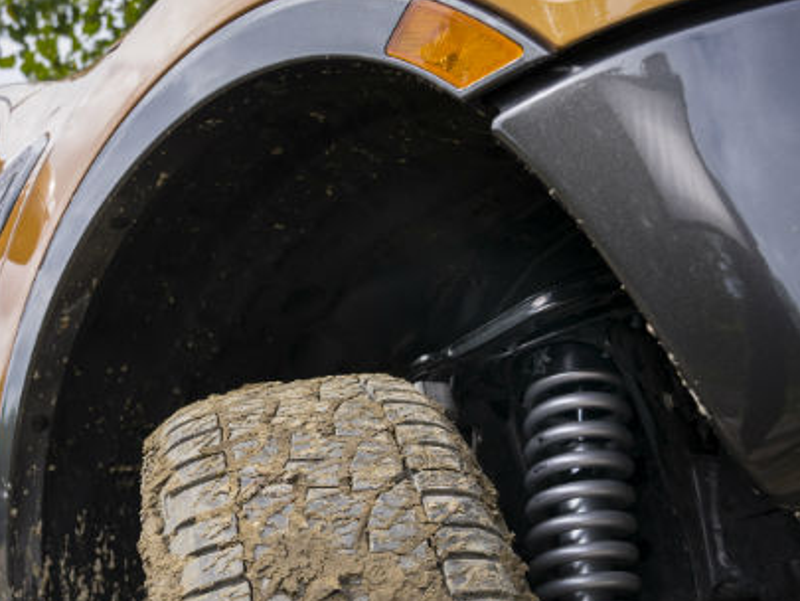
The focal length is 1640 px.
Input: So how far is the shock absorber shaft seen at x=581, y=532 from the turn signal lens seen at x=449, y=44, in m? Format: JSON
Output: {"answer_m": 0.5}
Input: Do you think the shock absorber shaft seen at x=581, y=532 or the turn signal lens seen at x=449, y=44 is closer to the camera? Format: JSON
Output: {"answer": "turn signal lens"}
